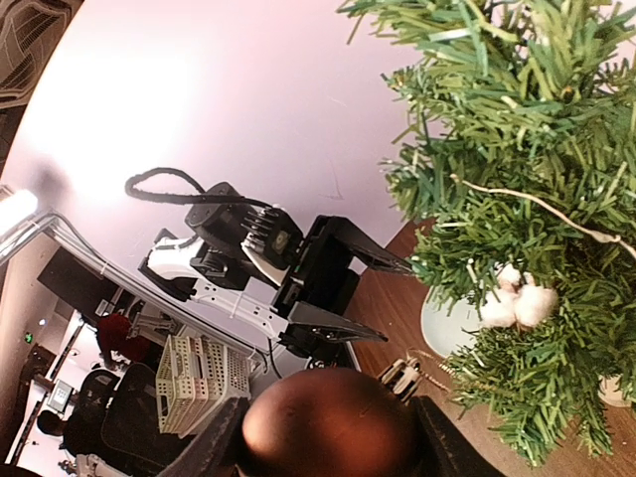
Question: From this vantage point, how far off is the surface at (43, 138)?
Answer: 59.7 cm, roughly.

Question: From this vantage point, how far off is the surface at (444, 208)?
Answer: 11.3 cm, roughly.

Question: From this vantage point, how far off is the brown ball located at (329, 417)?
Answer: 6.8 cm, roughly.

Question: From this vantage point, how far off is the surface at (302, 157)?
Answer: 74.9 cm, roughly.

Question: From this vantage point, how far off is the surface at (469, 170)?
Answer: 10.9 cm, roughly.

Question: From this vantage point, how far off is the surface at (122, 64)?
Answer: 57.8 cm, roughly.

